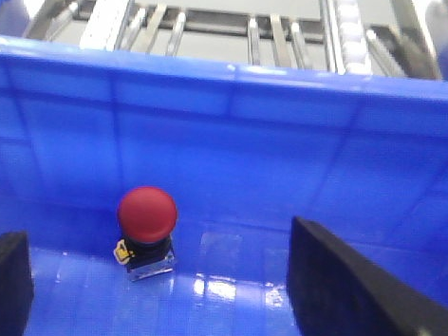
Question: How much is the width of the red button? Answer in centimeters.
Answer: 3.7

